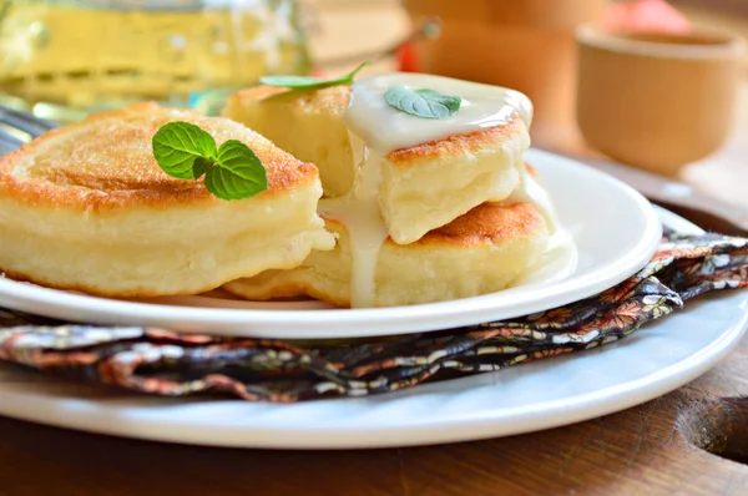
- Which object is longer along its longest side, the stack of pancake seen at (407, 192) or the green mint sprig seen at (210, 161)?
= stack of pancake
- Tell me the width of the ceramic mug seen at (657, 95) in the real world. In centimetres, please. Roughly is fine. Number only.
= 7
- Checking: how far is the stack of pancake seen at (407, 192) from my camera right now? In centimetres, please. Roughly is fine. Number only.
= 35
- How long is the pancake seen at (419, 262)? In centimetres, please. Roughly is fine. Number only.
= 9
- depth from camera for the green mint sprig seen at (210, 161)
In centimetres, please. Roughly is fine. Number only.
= 34
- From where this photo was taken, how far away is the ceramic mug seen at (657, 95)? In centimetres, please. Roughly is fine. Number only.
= 57
